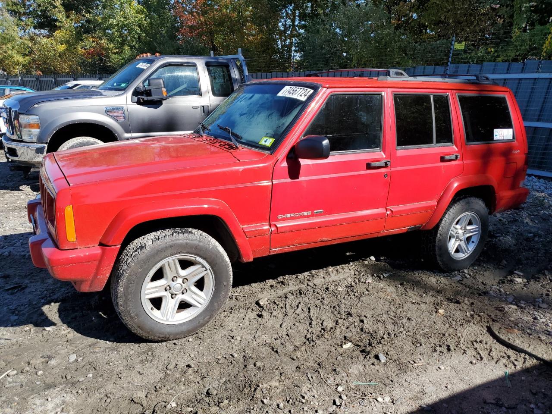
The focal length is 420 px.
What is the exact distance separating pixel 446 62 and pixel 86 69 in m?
27.9

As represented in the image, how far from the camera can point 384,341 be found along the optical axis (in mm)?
3223

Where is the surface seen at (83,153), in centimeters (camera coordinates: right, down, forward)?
(-161, -45, 346)

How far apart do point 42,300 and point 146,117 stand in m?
3.69

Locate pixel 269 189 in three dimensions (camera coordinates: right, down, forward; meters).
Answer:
(-0.05, -0.14, 3.22)

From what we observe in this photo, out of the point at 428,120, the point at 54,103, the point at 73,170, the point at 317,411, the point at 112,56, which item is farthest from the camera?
the point at 112,56

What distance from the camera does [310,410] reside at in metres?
2.50

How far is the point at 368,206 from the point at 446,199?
2.99 ft

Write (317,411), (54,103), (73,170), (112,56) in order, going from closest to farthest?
(317,411) → (73,170) → (54,103) → (112,56)

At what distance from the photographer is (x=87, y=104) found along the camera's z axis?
6176 millimetres

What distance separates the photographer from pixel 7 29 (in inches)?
1342

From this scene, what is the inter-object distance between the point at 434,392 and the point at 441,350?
1.64 feet

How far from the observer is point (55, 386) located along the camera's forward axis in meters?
2.63

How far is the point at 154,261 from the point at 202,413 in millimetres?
1025

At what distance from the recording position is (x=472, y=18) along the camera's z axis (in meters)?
14.9

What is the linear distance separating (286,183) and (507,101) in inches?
111

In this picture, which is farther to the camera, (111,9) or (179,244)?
(111,9)

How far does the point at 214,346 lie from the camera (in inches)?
122

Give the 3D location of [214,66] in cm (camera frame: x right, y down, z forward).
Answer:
(-104, -241, 712)

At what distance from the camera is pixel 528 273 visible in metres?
4.47

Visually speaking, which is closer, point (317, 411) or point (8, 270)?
point (317, 411)

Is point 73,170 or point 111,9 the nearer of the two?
point 73,170

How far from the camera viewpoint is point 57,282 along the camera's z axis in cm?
393
